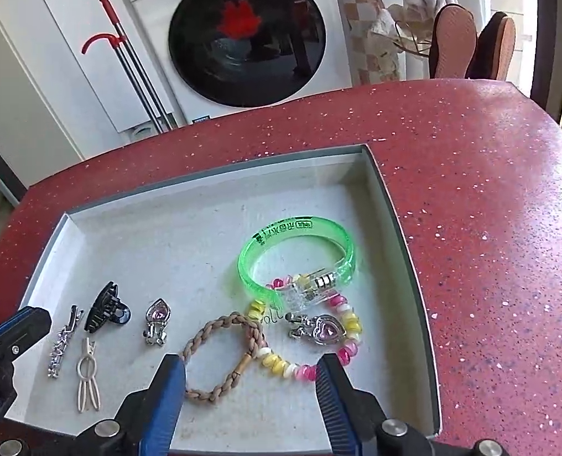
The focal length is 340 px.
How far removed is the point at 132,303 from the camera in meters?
0.233

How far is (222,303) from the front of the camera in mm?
217

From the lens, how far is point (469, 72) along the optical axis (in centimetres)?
65.4

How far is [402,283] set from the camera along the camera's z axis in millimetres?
182

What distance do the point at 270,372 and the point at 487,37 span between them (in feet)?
2.756

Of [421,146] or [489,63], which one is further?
[489,63]

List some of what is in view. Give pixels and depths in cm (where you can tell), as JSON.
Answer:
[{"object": "braided brown band", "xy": [224, 359]}, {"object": "red speckled table", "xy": [534, 287], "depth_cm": 18.0}, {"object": "grey tray", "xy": [401, 287], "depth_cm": 18.2}, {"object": "green bangle", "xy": [294, 254]}, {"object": "pink-yellow bead bracelet", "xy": [302, 371]}, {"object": "heart pendant", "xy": [156, 320], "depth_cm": 20.8}]

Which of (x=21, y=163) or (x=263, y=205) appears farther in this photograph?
(x=21, y=163)

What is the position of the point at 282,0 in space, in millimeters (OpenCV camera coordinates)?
(24, -704, 880)

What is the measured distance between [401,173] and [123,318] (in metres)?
0.250

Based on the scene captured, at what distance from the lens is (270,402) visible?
166 millimetres

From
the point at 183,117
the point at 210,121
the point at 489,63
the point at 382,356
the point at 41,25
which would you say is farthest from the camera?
the point at 183,117

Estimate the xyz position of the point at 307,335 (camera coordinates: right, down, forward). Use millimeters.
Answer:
(16, 61, 188)

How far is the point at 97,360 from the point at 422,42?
928 millimetres

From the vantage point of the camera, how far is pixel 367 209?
0.818 feet

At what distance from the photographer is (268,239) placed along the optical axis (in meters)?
0.235

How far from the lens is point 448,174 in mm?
267

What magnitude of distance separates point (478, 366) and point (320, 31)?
107.8 cm
